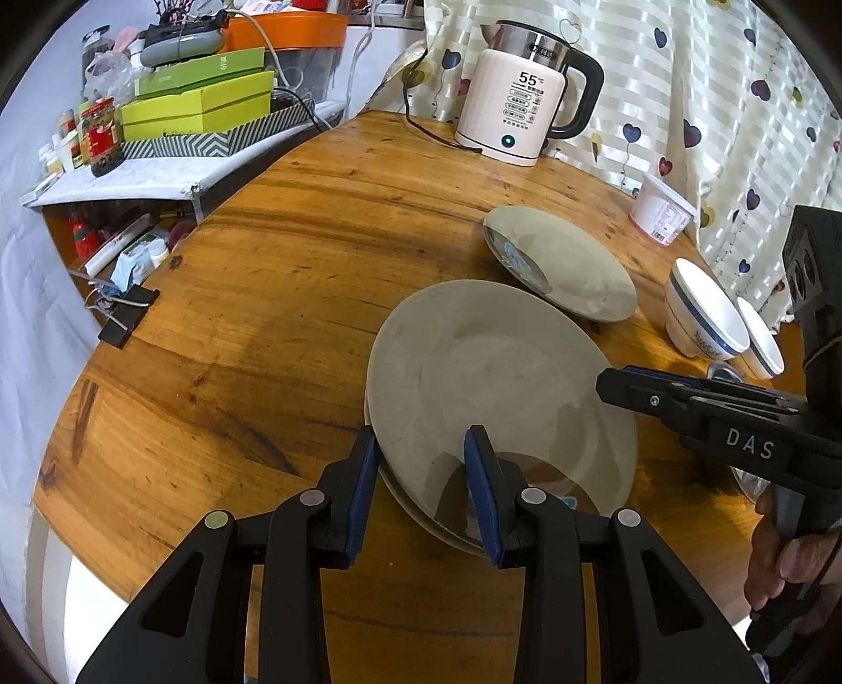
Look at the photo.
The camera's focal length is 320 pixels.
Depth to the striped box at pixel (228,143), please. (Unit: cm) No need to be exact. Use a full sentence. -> Seen from the camera, the striped box at pixel (228,143) lies at a depth of 29 cm.
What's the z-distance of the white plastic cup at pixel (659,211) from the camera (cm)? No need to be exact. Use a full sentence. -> The camera depth at the white plastic cup at pixel (659,211) is 36 cm.
